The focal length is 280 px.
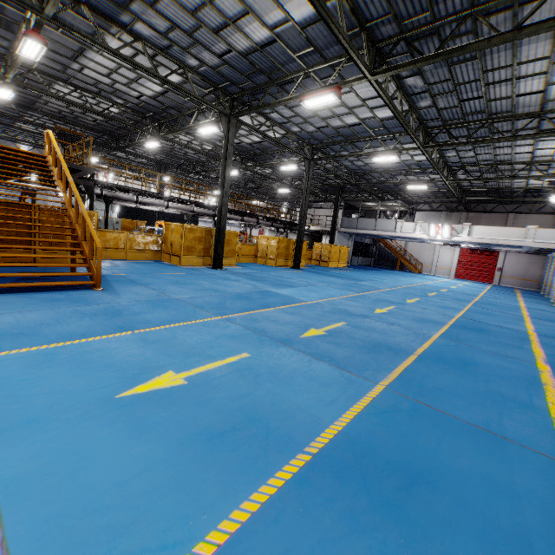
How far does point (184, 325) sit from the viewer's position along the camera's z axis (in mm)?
5789

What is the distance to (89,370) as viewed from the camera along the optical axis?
3.65 meters

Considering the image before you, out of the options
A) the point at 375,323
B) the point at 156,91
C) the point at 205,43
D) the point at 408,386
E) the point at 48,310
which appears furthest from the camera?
the point at 156,91

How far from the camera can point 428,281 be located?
2488 centimetres

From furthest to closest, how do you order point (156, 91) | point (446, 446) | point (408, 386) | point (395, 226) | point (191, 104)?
point (395, 226) → point (191, 104) → point (156, 91) → point (408, 386) → point (446, 446)

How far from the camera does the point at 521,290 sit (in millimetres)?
28219

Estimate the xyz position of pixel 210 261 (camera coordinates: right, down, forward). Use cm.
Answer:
(-400, -96, 1653)

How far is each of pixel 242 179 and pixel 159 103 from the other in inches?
745

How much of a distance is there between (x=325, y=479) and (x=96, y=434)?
2.12m

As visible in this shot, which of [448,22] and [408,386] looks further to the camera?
[448,22]

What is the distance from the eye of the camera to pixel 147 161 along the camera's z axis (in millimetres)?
32281

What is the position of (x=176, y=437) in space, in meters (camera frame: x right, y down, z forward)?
(-0.97, 1.54, 2.67)

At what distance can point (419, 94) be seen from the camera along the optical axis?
40.3 feet

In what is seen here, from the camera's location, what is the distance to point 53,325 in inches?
196

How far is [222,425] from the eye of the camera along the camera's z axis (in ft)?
9.57

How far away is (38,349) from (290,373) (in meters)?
3.72

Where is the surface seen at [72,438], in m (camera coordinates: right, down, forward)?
(-1.85, 1.45, 2.51)

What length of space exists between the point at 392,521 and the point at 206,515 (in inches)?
54.4

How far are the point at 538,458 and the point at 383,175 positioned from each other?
87.9ft

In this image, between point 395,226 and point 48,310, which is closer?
point 48,310

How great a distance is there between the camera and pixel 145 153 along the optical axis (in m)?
28.5

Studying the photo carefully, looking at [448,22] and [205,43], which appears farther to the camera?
[205,43]

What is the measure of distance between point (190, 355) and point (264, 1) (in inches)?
418
